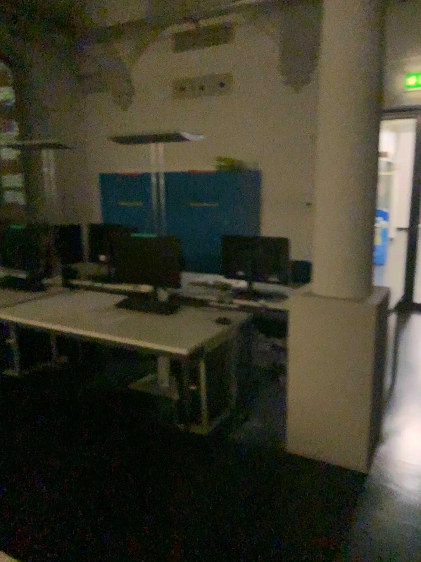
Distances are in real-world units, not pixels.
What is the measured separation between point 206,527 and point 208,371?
37.4 inches

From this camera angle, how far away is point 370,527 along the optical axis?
2164 mm

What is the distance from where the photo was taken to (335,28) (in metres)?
2.41

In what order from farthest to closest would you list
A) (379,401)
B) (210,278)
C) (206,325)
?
(210,278)
(379,401)
(206,325)

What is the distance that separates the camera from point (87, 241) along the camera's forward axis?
14.0 feet

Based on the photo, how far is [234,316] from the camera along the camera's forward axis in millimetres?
3088

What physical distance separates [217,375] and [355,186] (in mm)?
1397

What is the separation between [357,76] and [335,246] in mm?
861

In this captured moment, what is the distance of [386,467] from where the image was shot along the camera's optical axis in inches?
103

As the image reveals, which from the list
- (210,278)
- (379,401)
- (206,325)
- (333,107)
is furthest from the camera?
(210,278)

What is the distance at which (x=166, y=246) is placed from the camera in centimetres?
328

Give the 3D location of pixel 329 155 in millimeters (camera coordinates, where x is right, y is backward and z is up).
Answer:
(631, -2494, 628)

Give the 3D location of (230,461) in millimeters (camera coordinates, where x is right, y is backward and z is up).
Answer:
(118, -2707, -1067)

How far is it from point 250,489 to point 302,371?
68 cm

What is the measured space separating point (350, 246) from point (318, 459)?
1235 mm

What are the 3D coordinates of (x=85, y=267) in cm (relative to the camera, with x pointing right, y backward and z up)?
(-110, -418, 6)

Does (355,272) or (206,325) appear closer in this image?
(355,272)

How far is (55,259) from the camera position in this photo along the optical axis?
173 inches

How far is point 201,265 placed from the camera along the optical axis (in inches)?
192

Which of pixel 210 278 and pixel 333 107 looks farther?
pixel 210 278

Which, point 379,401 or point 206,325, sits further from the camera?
point 379,401

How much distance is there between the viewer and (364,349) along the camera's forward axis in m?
2.49

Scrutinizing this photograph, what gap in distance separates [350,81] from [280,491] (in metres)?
2.12
